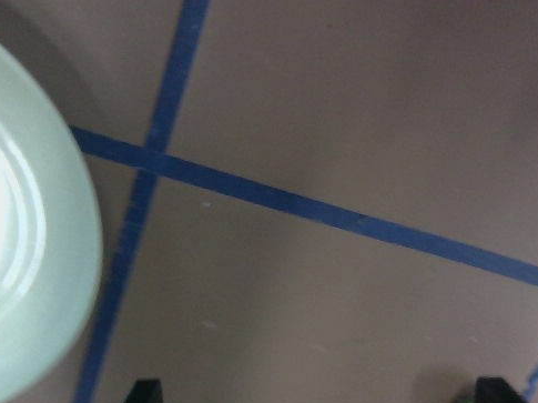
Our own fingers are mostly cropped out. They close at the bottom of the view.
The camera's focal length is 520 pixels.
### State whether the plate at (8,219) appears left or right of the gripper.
Left

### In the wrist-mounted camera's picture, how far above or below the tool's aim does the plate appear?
1.7 inches up

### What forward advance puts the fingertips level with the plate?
2.8 inches

